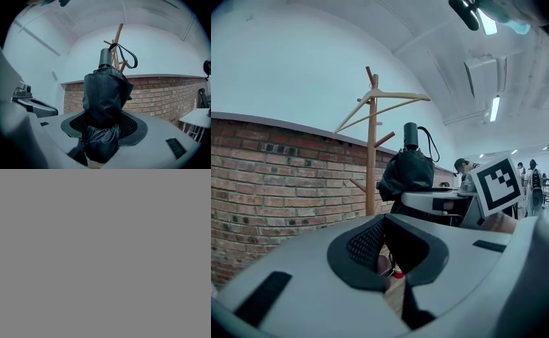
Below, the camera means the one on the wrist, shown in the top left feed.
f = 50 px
Depth comparison between the spot at (79, 87) and the folded umbrella near (105, 96): which is farther? Reply in plain English.
It's the spot at (79, 87).

Checking: how far is the spot at (123, 68) from my camera right now? Reply in plain English.
Around 23.7 centimeters.

In this picture, how far from the camera is the spot at (63, 118)? Reply in plain English.
It's roughly 5.6 centimeters from the lens.

Tell me the distance from the viewpoint to the spot at (100, 43). Reply in plain English.
Somewhere near 80.4 centimeters.

So how far away from us is the spot at (126, 103) in this picture? Reply in plain English.
The spot at (126, 103) sits about 56.4 centimeters away.

Could you tell me how far apart the spot at (123, 68) and the spot at (100, 43) really are? Reply in plain English.
About 92.5 centimeters, straight-line.

The spot at (73, 79) or the spot at (100, 100): which one is nearer the camera? Reply in plain English.
The spot at (100, 100), by the look of it.

